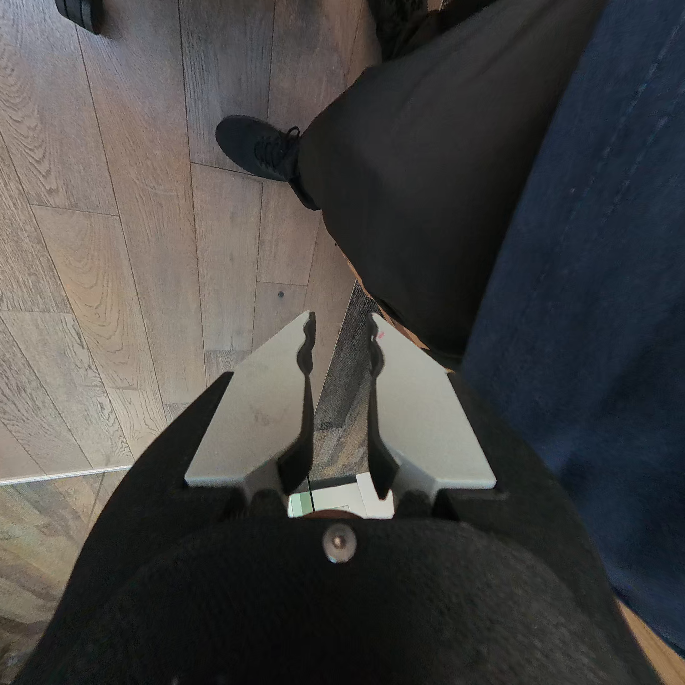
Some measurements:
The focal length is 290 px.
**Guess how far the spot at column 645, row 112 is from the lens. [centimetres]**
Its depth is about 8.6 cm.

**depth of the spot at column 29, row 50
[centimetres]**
Approximately 50.8 cm.

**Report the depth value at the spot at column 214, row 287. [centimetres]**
The camera is 88.8 cm from the spot at column 214, row 287.

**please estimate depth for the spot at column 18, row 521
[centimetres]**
Maybe 145.5 cm.

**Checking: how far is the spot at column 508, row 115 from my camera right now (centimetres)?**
I'd say 15.2 cm.

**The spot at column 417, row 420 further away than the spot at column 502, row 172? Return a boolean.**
False

